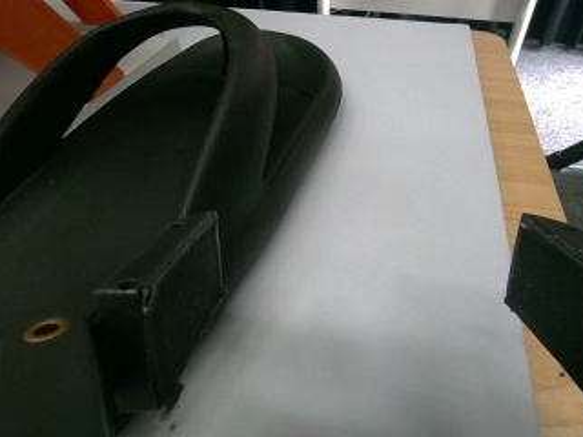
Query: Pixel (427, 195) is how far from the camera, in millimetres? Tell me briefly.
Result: Somewhere near 183 mm.
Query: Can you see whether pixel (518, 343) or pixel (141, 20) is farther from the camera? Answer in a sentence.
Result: The more distant is pixel (141, 20).
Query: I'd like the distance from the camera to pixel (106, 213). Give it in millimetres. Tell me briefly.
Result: Around 154 mm.
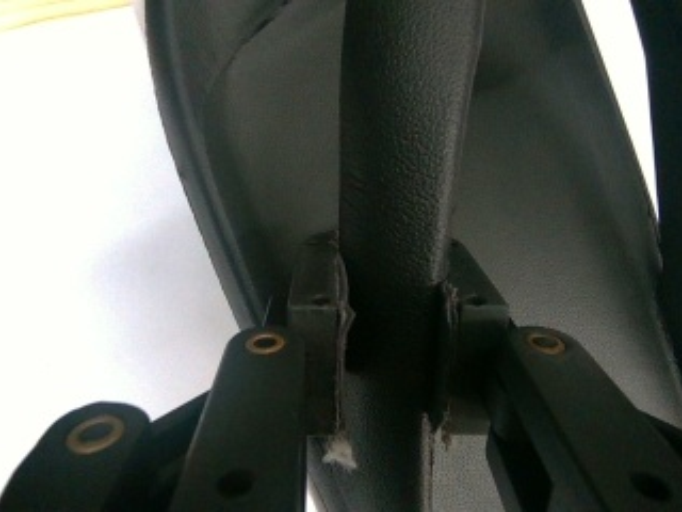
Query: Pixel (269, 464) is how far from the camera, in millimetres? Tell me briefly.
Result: Somewhere near 51 mm.
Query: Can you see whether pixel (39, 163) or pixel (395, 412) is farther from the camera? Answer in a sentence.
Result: The more distant is pixel (39, 163).
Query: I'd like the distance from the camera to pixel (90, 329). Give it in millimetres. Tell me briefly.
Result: Around 281 mm.
